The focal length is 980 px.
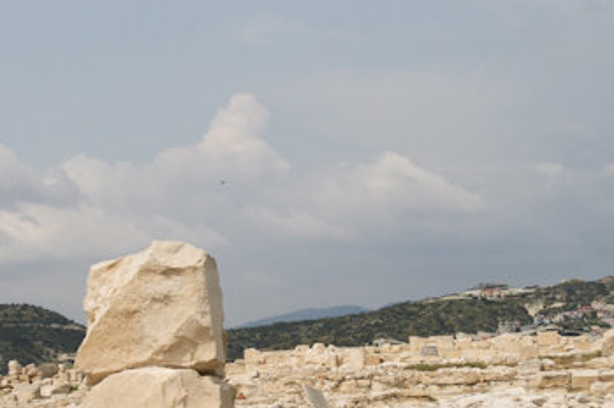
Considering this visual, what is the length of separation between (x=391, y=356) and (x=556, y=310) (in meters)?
36.9

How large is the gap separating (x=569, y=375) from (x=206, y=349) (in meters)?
13.3

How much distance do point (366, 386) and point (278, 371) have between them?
11.7 feet

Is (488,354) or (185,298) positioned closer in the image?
(185,298)

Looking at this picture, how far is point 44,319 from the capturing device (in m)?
65.4

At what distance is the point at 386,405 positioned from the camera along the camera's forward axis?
2016cm

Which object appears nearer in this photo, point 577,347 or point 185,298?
point 185,298

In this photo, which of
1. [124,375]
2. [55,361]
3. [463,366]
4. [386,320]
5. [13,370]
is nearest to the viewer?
[124,375]

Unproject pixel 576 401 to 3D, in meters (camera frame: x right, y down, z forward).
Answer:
(3.92, 2.88, 14.18)

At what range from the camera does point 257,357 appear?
30.6 m

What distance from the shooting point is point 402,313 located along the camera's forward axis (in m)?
63.6

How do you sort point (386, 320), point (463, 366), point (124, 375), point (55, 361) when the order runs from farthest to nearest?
point (386, 320) → point (55, 361) → point (463, 366) → point (124, 375)

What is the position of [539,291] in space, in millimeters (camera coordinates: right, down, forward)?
(17228, 6488, 72718)

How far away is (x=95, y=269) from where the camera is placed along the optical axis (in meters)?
8.98

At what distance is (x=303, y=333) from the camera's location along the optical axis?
204 ft

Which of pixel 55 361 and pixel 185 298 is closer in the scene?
pixel 185 298

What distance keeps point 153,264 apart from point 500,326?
4465cm

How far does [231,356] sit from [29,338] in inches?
478

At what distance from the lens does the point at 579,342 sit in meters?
29.0

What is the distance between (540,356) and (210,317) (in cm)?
1875

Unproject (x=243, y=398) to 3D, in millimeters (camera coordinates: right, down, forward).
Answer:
(-1437, 4414, 21961)

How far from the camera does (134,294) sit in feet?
28.1

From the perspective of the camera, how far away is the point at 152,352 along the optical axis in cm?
847
